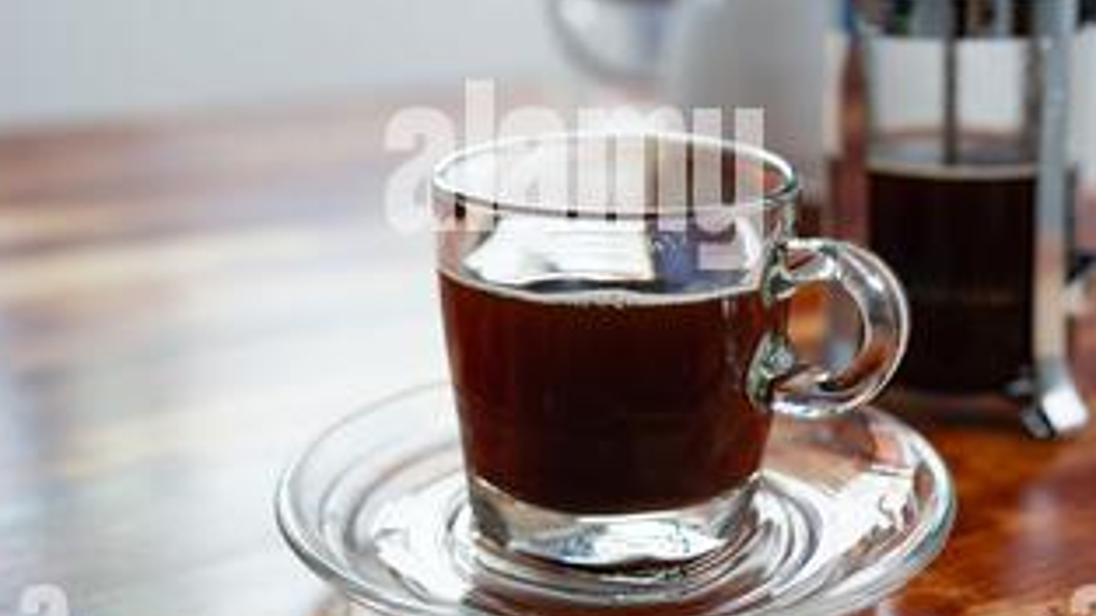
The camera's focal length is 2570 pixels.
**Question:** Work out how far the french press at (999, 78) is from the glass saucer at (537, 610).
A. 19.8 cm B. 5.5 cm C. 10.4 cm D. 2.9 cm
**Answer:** A

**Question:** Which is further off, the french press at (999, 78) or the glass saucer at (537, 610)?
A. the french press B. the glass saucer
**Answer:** A

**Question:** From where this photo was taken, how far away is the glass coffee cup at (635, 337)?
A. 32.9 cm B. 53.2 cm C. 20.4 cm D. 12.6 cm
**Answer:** B

